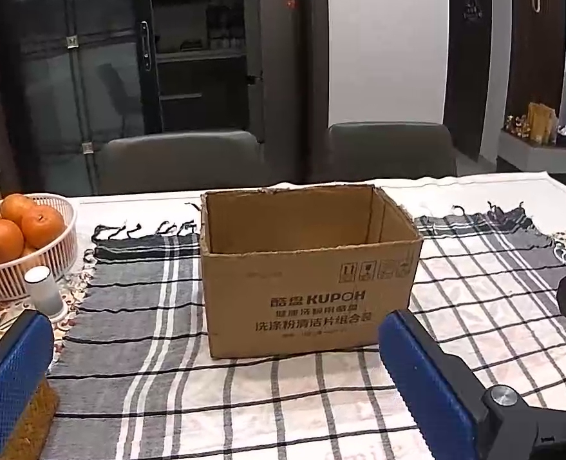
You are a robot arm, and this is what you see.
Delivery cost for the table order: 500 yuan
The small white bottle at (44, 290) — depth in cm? Roughly 45.0 cm.
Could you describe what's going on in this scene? An open cardboard box stands on a table covered with a fringed, checked cloth, with a white basket of orange fruit off to the left. Two dark chairs are pushed up to the far side, with glass-fronted doors behind them. Two blue-padded gripper fingers reach in from the bottom of the view.
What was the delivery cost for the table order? The delivery cost was 500 yuan.
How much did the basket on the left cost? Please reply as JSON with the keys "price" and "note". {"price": null, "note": "The photo doesn't show what the basket cost."}
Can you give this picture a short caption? Dining table seen past gripper jaws
